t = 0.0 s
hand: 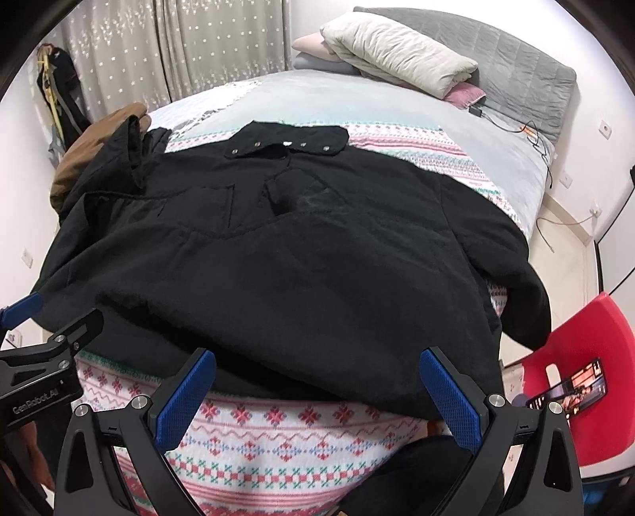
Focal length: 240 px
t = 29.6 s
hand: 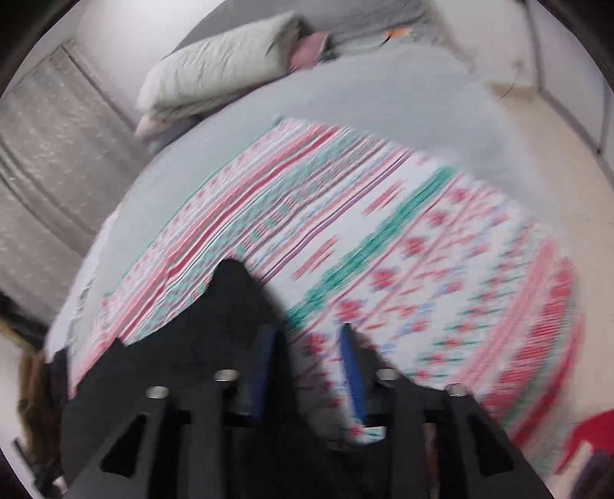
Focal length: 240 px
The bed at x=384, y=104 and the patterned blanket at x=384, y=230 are 24.2 centimetres apart.
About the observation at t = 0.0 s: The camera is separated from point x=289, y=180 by 29.5 centimetres.
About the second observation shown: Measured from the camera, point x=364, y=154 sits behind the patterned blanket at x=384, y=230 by 5.7 centimetres.
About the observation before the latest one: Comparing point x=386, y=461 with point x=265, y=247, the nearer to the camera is point x=386, y=461.
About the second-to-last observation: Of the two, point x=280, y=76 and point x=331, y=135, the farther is point x=280, y=76.
